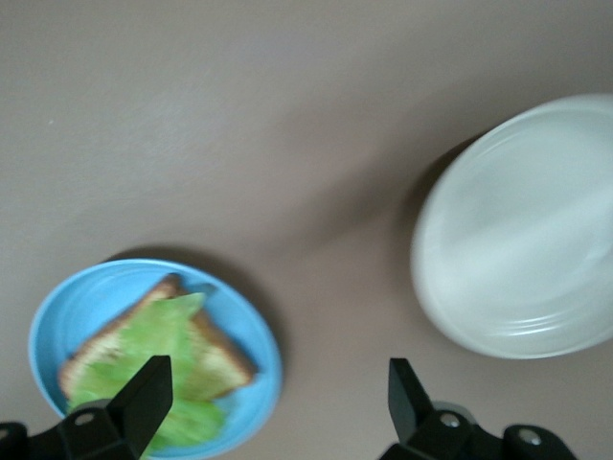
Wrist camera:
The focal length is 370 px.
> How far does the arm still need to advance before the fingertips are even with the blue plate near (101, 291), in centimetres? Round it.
Roughly 13 cm ahead of the tips.
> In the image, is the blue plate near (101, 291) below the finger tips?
No.
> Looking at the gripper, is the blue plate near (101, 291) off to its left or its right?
I'd say left.
